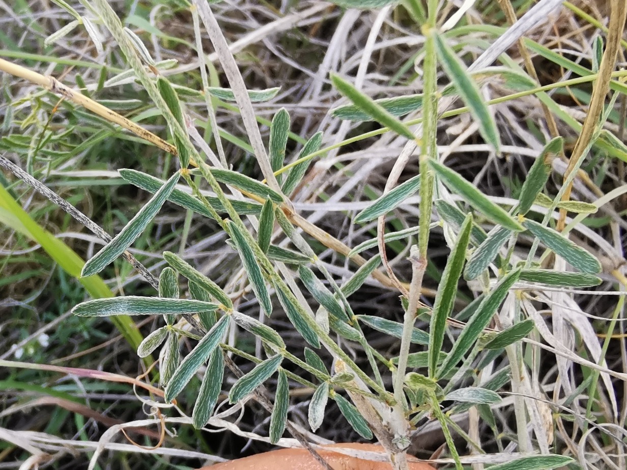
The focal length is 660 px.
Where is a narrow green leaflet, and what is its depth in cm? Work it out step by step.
Position in the image: (447, 294)
Edges: (429, 375), (469, 213)
Span in the image = sqrt((469 - 429)^2 + (375 - 213)^2) = 167 px
Actual span ≈ 4.0 cm
Distance = focal length * actual span / span in the image = 660 * 4.0 / 167 = 15.8 cm
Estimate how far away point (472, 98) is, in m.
0.117
